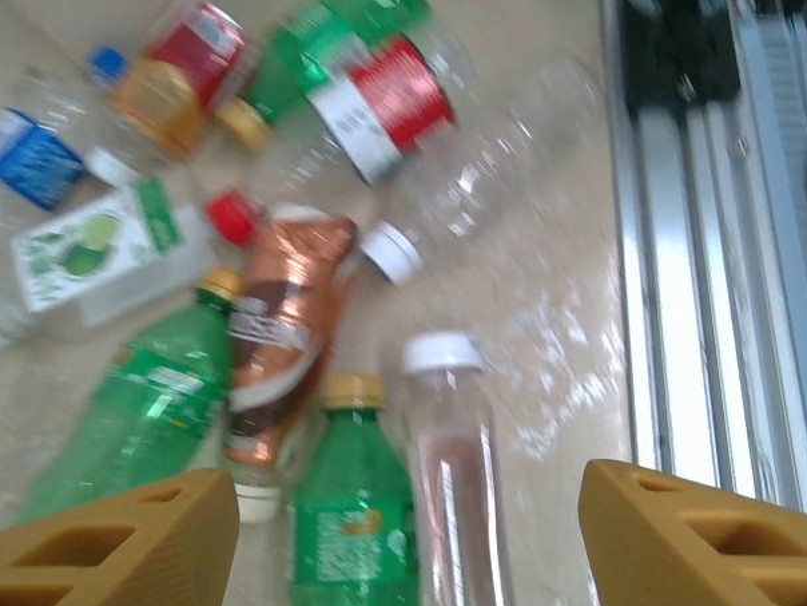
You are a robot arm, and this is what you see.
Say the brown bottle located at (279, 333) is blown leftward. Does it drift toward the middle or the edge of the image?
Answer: The edge
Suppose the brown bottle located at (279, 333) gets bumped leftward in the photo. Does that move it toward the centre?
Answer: No
